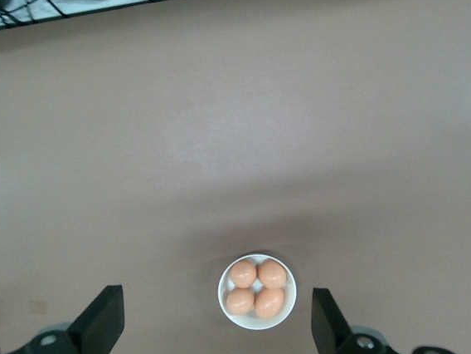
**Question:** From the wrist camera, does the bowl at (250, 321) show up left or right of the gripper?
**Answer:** right

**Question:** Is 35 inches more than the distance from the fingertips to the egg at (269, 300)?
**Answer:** yes

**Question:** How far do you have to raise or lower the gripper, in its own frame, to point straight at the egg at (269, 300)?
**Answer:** 6.5 inches down

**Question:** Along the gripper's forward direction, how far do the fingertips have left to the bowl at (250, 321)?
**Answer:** approx. 12.6 inches

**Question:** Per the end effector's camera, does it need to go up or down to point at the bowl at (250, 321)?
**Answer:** down

